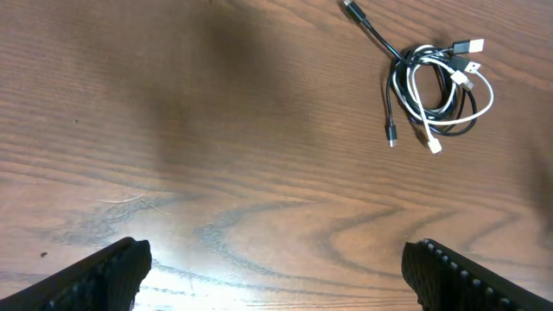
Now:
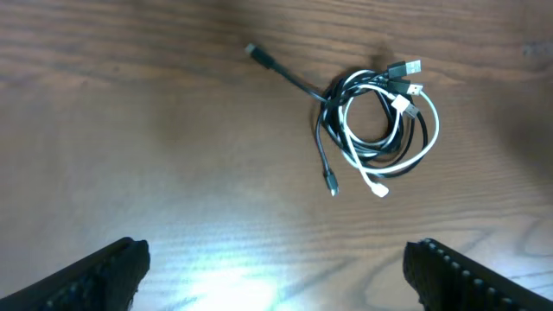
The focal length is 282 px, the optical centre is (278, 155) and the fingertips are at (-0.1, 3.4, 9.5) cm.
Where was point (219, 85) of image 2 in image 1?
[313, 29]
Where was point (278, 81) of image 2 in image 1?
[360, 37]
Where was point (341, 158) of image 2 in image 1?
[401, 115]
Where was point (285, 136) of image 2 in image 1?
[359, 85]
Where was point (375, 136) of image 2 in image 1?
[429, 106]
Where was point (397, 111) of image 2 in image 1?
[454, 85]
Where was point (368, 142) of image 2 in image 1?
[425, 108]
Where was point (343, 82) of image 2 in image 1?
[413, 51]
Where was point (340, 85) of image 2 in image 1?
[410, 52]
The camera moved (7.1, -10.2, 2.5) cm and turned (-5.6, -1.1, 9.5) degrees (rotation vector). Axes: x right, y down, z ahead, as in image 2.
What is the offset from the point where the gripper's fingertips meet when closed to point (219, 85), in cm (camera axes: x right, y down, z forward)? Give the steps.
Match in image 1: (313, 29)
Lens distortion: small
With the camera's turn undone = (313, 29) rotated by (5.6, 1.1, -9.5) degrees = (296, -11)
Shift in y = -11 - 85 = -96 px
Pixels from centre = -11 - 155 = -166 px
Depth = (focal length * move down - pixels from centre * move ahead) / shift = (282 * (-10.2) - (-166) * 2.5) / (-96) = (-2876.4 - (-415)) / (-96) = -2461.4 / (-96) = 25.6 cm
Right of the camera = (x - centre x) * depth / focal length = (219 - 278) * 25.6 / 282 = -5.4 cm
Down from the camera = (y - centre y) * depth / focal length = (85 - 155) * 25.6 / 282 = -6.4 cm
Offset = (right, down, depth) - fingertips = (-5.4, -6.4, 25.6) - (-0.1, 3.4, 9.5) = (-5.3, -9.8, 16.1) cm
Between the fingers? no
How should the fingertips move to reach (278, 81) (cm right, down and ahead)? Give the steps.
Match in image 1: (360, 37)
Lens distortion: small
With the camera's turn undone = (360, 37) rotated by (5.6, 1.1, -9.5) degrees = (346, -11)
Shift in y = -11 - 81 = -92 px
Pixels from centre = -11 - 155 = -166 px
Depth = (focal length * move down - pixels from centre * move ahead) / shift = (282 * (-10.2) - (-166) * 2.5) / (-92) = (-2876.4 - (-415)) / (-92) = -2461.4 / (-92) = 26.8 cm
Right of the camera = (x - centre x) * depth / focal length = (278 - 278) * 26.8 / 282 = 0.0 cm
Down from the camera = (y - centre y) * depth / focal length = (81 - 155) * 26.8 / 282 = -7.0 cm
Offset = (right, down, depth) - fingertips = (0.0, -7.0, 26.8) - (-0.1, 3.4, 9.5) = (0.1, -10.4, 17.3) cm
Between the fingers? no
